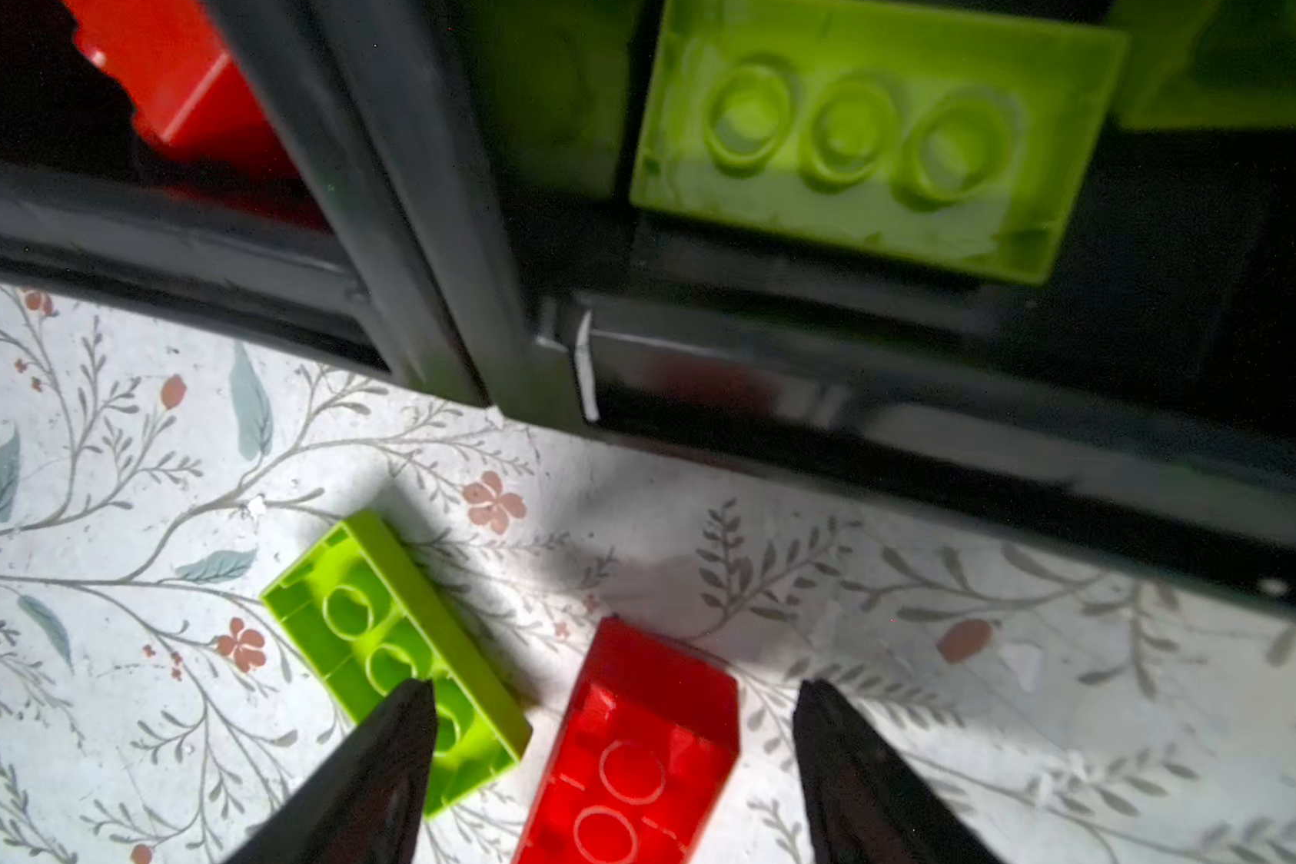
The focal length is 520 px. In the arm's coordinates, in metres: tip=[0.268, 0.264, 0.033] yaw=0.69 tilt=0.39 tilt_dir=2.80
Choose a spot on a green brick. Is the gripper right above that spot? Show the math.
Green brick: pixel (353, 603)
Spot straight below the gripper: (625, 704)
Error right in the image: about -0.069 m
Error up in the image: about 0.005 m
Image right, in the arm's axes = (cos(yaw), sin(yaw)) = (cos(0.69), sin(0.69)) = (0.771, 0.637)
Image up, in the arm's axes = (-sin(yaw), cos(yaw)) = (-0.637, 0.771)
Move = error right * image right + error up * image up = -0.069 * (0.771, 0.637) + 0.005 * (-0.637, 0.771) = (-0.056, -0.040) m
Goal = tip + move = (0.268, 0.264) + (-0.056, -0.040) = (0.212, 0.224) m
Length of the move = sqrt((-0.056)^2 + (-0.040)^2) = 0.069 m
Lined up (within 0.02 m)? 0.069 >= 0.02, so no
